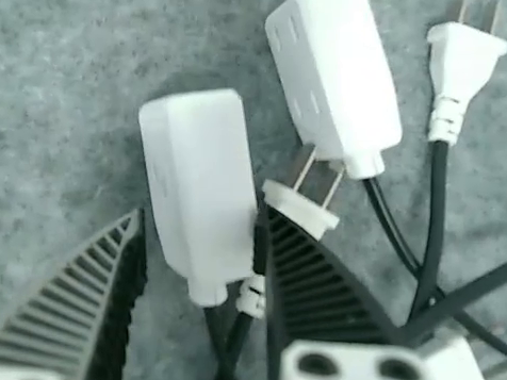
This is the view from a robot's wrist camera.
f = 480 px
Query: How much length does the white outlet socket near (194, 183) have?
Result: Best guess, 0.056 meters.
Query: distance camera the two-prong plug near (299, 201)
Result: About 0.142 meters from the camera.
